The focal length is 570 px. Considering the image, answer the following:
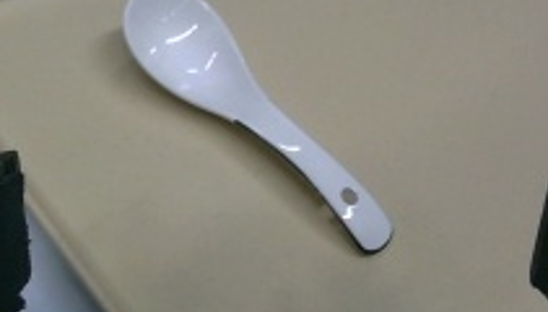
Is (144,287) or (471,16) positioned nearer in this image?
(144,287)

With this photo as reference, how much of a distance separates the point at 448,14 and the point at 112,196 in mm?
204

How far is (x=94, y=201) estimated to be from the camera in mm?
189

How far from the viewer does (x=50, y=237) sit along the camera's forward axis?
17.2cm

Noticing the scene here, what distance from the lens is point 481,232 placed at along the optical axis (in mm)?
217

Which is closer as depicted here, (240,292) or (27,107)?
(240,292)

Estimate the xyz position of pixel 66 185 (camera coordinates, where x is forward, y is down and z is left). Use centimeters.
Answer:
(19.0, 1.0, 7.2)

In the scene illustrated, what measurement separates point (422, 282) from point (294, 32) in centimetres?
13.0

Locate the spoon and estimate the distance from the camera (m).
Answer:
[250,110], 0.218 m

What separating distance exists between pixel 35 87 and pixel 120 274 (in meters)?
0.088

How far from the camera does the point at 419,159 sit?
0.233 m

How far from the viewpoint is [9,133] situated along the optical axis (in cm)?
19.9

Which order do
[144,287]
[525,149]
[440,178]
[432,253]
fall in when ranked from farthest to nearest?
[525,149] > [440,178] > [432,253] > [144,287]

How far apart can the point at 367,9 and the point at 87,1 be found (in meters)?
0.139

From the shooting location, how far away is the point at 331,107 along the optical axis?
0.242 meters

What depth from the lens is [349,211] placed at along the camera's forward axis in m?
0.200

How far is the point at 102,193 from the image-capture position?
0.192 metres

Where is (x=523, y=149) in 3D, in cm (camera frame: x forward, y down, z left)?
(25.1, -0.3, -10.6)
